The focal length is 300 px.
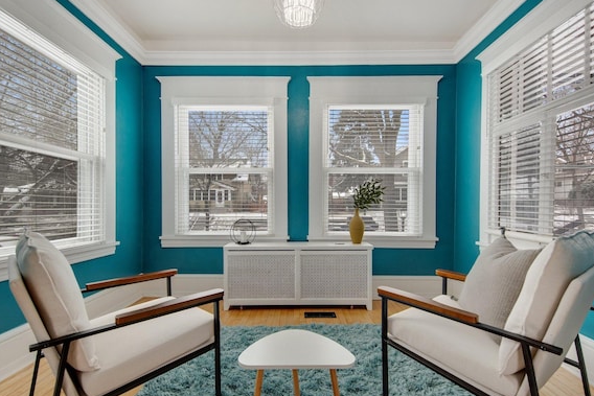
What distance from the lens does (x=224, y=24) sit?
309 centimetres

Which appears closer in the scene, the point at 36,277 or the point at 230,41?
the point at 36,277

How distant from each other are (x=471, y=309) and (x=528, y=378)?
48cm

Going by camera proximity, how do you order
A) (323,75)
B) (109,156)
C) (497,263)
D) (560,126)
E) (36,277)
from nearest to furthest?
(36,277), (497,263), (560,126), (109,156), (323,75)

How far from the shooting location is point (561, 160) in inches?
84.3

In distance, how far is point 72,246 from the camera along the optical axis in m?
2.42

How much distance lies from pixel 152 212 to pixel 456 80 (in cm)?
379

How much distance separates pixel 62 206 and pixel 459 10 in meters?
3.89

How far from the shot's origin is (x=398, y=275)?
11.4 feet

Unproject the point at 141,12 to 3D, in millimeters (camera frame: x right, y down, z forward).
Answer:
(-1476, -1762, 2890)

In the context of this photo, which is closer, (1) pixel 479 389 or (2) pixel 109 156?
(1) pixel 479 389

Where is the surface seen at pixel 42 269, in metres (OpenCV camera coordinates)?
(-0.96, 0.27, 1.11)

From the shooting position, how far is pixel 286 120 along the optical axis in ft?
11.3

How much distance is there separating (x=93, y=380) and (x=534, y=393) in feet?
5.34

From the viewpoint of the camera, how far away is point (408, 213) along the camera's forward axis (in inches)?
139

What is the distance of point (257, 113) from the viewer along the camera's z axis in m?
3.49

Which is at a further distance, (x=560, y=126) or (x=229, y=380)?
(x=560, y=126)

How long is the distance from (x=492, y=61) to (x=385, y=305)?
8.55 feet

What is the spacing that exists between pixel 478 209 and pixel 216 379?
111 inches

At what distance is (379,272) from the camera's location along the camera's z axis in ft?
11.5

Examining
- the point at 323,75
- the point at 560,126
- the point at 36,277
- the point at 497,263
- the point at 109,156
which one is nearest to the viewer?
the point at 36,277

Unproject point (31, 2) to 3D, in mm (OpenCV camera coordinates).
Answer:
(-1808, -1330, 2065)

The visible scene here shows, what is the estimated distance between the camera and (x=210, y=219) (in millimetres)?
3501
